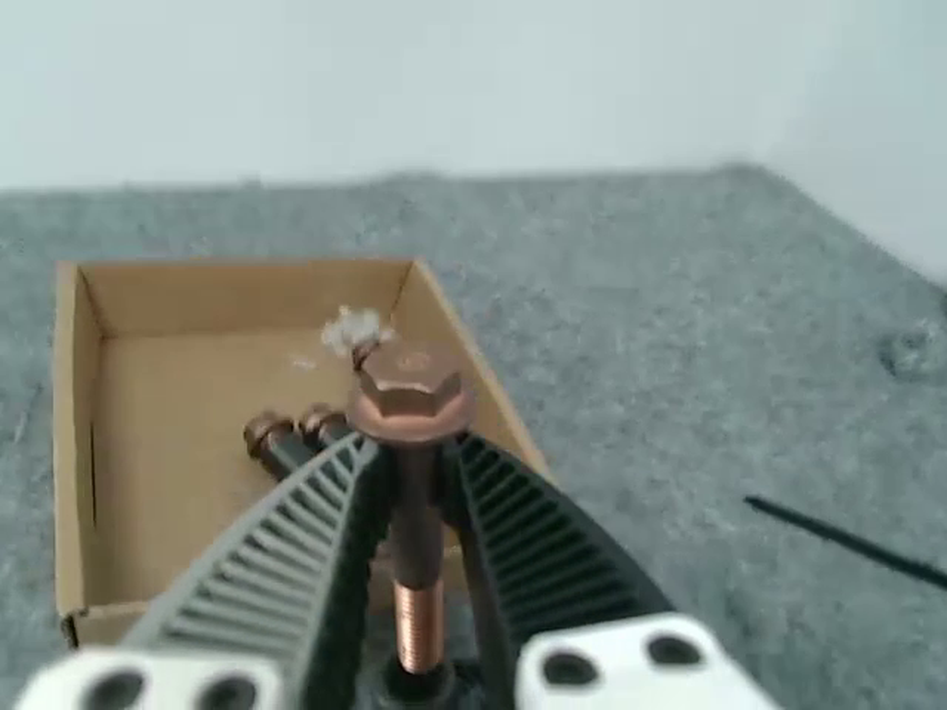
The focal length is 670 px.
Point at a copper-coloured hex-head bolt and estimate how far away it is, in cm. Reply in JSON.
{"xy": [412, 400], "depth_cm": 11.4}
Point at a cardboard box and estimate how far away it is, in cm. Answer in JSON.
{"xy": [175, 348], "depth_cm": 35.1}
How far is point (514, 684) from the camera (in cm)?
7.8
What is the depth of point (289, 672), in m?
0.075
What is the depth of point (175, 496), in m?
0.289
